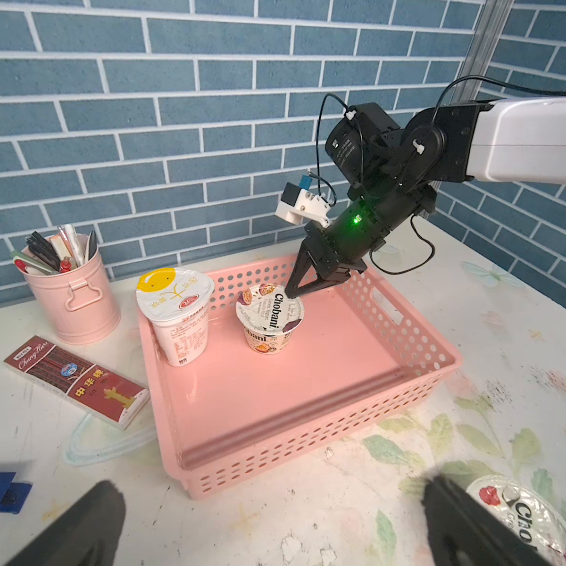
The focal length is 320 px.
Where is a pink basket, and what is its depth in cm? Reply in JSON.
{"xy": [245, 409], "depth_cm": 38.9}
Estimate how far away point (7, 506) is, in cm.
30.3
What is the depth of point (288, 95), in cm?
52.7
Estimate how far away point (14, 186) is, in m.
0.443
